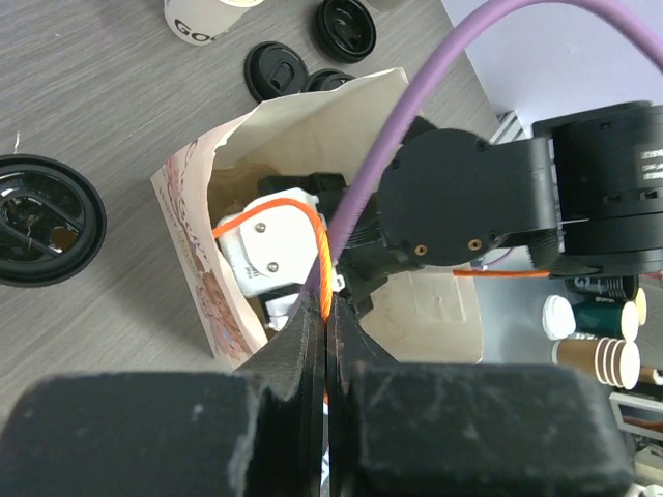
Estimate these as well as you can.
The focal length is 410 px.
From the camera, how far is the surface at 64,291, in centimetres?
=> 37.1 centimeters
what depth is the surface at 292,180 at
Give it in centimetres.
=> 27.2 centimeters
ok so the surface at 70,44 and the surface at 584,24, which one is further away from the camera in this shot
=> The surface at 584,24
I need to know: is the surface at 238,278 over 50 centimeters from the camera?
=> No
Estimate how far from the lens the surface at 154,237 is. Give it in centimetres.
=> 41.9 centimeters
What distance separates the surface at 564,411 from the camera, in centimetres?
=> 3.2 centimeters
